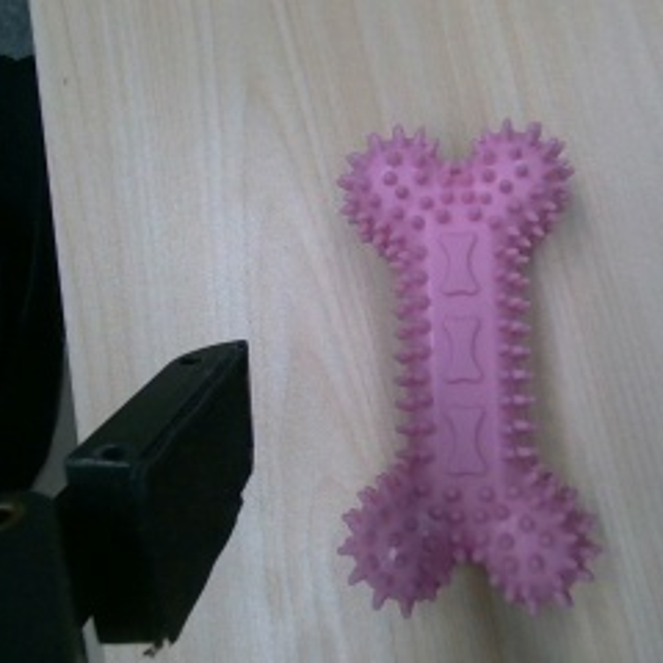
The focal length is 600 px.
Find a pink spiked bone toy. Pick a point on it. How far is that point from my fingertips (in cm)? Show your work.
Where the fingertips would meet: pixel (455, 366), depth ≈ 11.2 cm
Pink spiked bone toy: pixel (468, 504), depth ≈ 13.3 cm
Forward = object depth − fingertip depth = 13.3 − 11.2 = 2.1 cm
Right of the fingertips ≈ 0.5 cm
Down from the fingertips ≈ 3.2 cm
Straight-line distance = √(forward² + right² + down²) = √(2.1² + 0.5² + 3.2²) = 3.9 cm
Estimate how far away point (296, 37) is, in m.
0.187
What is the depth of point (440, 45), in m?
0.182
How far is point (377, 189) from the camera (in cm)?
14.8
